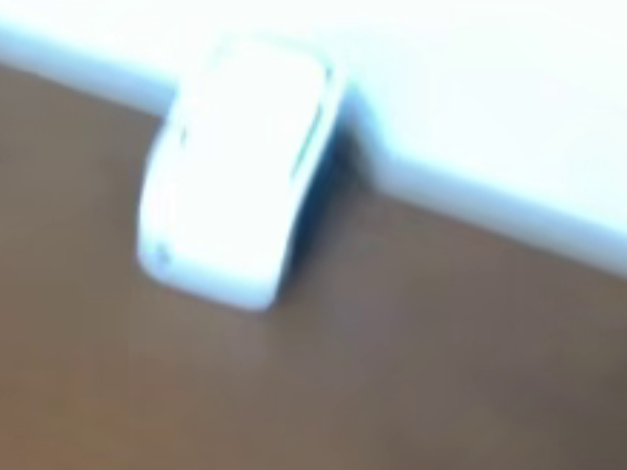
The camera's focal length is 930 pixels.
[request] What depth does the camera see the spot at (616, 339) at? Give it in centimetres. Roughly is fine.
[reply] 55cm
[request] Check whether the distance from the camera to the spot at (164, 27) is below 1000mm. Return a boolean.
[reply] true
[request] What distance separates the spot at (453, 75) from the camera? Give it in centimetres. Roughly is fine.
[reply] 57cm
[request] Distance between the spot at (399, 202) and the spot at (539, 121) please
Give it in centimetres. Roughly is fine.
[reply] 11cm
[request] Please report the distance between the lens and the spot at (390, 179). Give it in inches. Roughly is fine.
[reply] 25in
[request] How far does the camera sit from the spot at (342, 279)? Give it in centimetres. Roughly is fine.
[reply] 57cm
